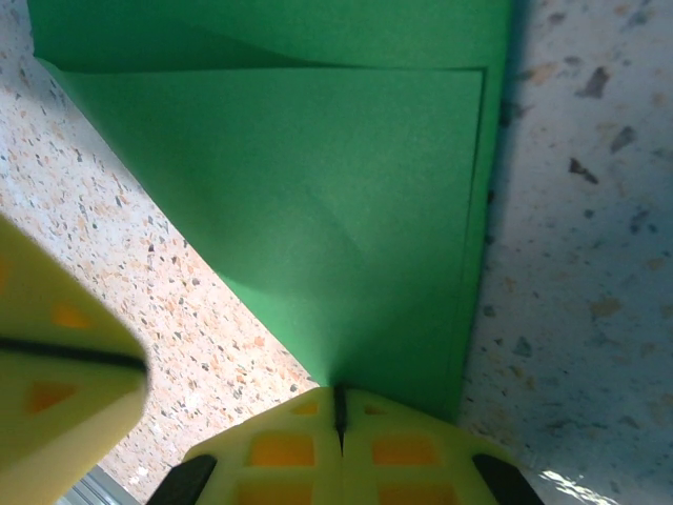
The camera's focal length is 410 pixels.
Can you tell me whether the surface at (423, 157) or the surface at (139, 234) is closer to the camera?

The surface at (423, 157).

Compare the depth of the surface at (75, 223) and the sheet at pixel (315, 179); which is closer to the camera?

The sheet at pixel (315, 179).

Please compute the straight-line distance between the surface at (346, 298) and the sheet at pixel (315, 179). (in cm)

2 centimetres.

